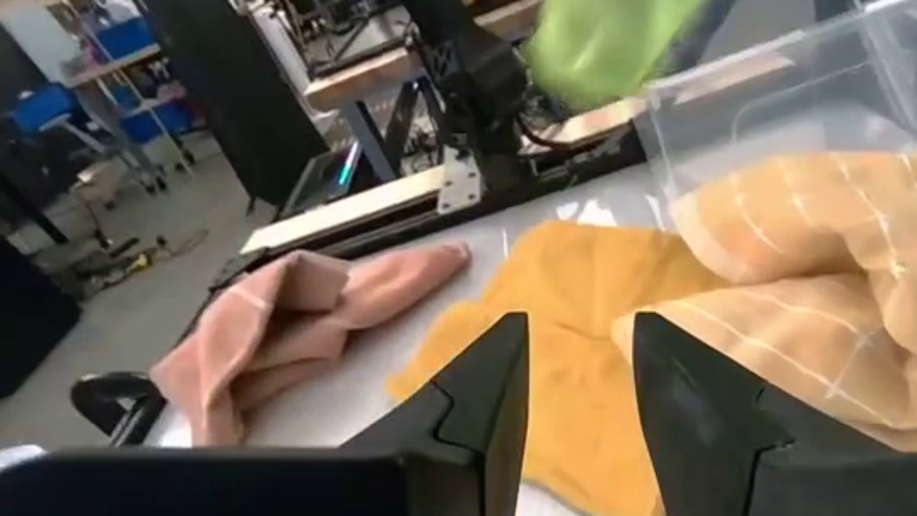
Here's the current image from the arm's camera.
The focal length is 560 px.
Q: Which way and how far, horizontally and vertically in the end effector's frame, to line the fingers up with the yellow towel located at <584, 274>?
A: Right 28 mm, down 123 mm.
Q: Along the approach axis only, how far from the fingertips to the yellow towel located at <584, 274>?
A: 325 mm.
